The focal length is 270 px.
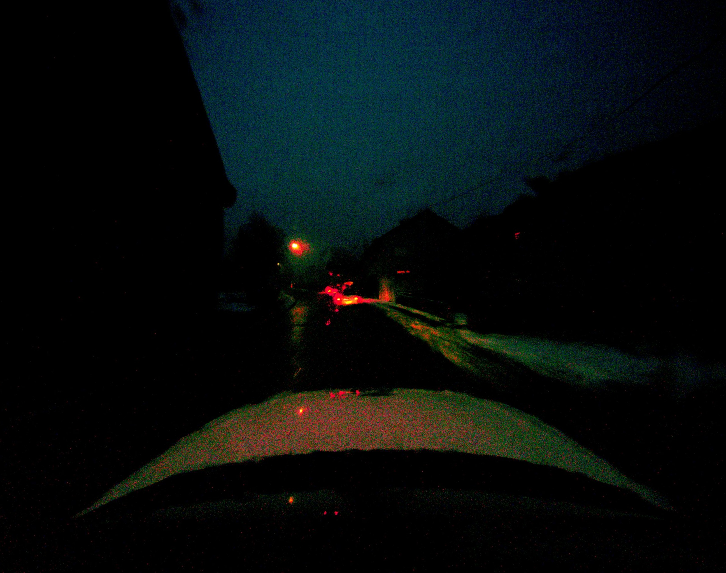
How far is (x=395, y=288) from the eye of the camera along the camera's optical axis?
917 inches

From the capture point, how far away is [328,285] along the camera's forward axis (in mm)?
32212

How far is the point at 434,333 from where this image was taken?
821 cm

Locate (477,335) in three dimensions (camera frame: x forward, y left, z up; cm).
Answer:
(761, -308, -140)

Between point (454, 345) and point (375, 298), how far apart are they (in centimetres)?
2229

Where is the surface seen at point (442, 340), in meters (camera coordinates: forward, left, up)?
(7.02, -1.93, -1.42)

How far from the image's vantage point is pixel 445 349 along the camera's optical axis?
6.31m

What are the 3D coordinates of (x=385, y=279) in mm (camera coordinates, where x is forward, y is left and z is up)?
(26247, -1660, 507)

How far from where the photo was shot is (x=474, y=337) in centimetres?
734

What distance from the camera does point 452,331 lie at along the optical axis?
8399 millimetres

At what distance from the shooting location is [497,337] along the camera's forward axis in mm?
7742

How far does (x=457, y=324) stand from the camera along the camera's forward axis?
10.4 m

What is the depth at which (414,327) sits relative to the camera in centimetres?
943

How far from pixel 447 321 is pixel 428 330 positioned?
2.40 meters
